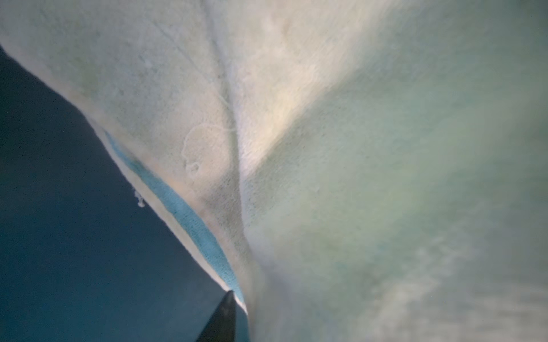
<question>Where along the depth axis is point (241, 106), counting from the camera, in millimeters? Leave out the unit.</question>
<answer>88</answer>
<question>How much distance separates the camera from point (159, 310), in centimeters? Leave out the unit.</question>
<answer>14.2</answer>
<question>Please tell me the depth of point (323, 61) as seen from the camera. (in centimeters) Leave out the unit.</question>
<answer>7.7</answer>
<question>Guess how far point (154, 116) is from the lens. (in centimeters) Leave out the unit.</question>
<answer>9.9</answer>
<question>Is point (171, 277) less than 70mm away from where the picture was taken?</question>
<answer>No</answer>
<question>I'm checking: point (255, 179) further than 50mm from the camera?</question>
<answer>Yes</answer>
